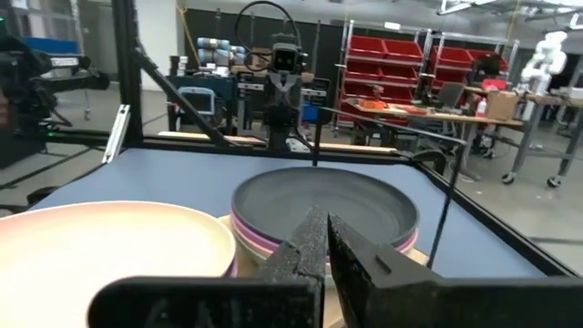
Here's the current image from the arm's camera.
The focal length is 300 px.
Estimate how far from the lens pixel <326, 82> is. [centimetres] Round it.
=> Estimated at 58 cm.
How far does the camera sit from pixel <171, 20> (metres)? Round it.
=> Maybe 4.02 m.
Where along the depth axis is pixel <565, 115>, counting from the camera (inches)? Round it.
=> The camera is 181 in from pixel <565, 115>.
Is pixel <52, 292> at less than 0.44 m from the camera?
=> Yes
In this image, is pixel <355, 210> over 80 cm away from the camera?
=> No
